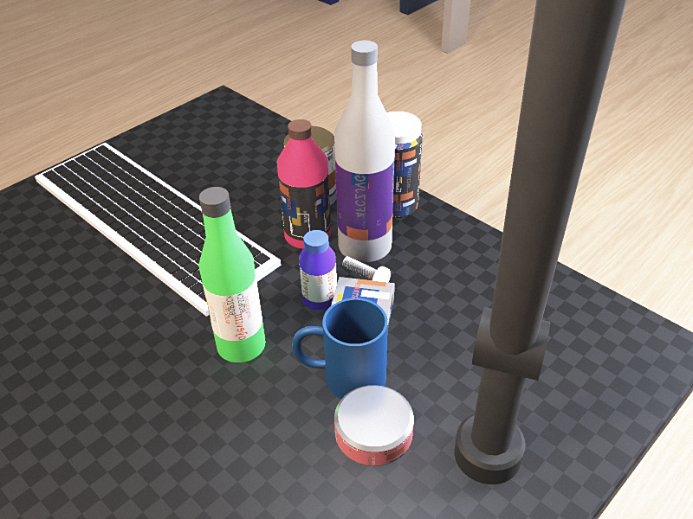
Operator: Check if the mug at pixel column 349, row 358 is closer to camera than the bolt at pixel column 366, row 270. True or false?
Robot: True
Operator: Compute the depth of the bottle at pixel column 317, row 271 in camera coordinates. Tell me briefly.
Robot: Roughly 34.4 inches from the viewpoint.
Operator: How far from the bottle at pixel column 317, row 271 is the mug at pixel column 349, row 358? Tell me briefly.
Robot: 5.9 inches
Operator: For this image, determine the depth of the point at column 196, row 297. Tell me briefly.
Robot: The point at column 196, row 297 sits about 36.3 inches away.
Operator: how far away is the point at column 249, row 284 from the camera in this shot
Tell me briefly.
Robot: Roughly 31.1 inches from the viewpoint.
